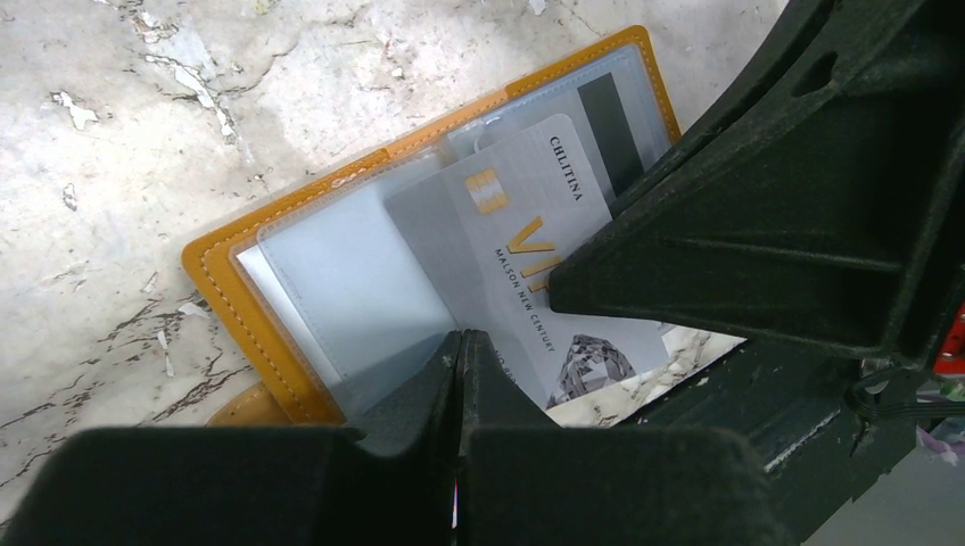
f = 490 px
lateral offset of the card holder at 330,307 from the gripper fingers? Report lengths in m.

About 0.035 m left.

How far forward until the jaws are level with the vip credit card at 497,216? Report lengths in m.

Close to 0.021 m.

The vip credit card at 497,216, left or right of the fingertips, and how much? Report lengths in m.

My estimate is 0.011 m right.

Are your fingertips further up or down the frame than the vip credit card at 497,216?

The fingertips are further down in the frame.

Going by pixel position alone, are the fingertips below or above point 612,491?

The fingertips appear above point 612,491 in the picture.

